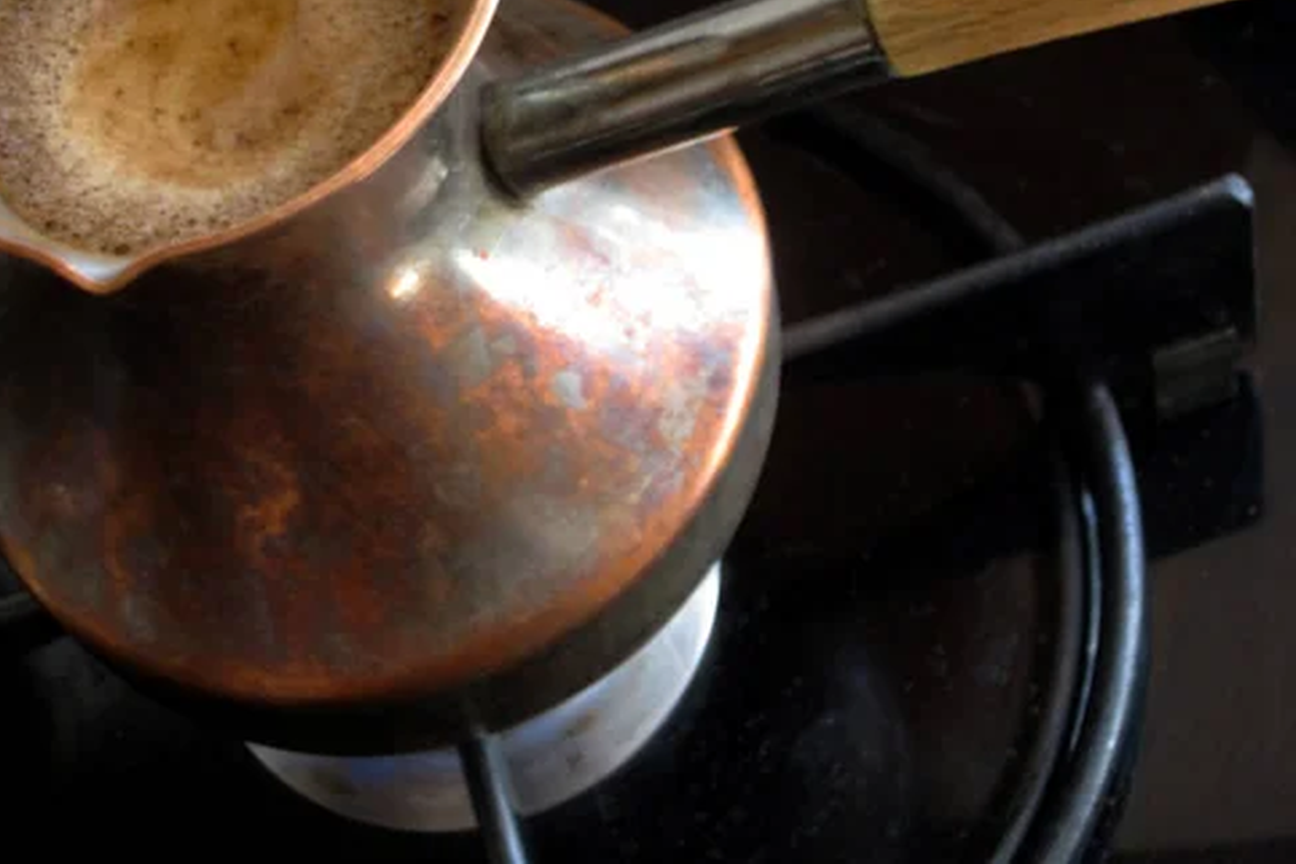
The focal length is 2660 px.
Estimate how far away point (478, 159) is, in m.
0.284
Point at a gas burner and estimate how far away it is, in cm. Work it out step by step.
Location: (529, 744)
Edges: (331, 808), (707, 648)
Span in the image = sqrt((707 - 331)^2 + (808 - 648)^2) = 409 px
True span ≈ 5.3 cm
Depth = focal length * true span / span in the image = 2660 * 5.3 / 409 = 34.5 cm
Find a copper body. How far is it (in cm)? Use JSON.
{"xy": [344, 328], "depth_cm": 27.9}
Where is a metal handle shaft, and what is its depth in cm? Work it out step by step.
Location: (680, 84)
Edges: (487, 148), (868, 20)
Span in the image = sqrt((868 - 487)^2 + (148 - 20)^2) = 402 px
True span ≈ 4.1 cm
Depth = focal length * true span / span in the image = 2660 * 4.1 / 402 = 27.1 cm
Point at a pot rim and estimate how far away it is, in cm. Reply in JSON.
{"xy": [352, 167], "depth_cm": 25.4}
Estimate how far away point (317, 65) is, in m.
0.287
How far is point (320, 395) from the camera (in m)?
0.280
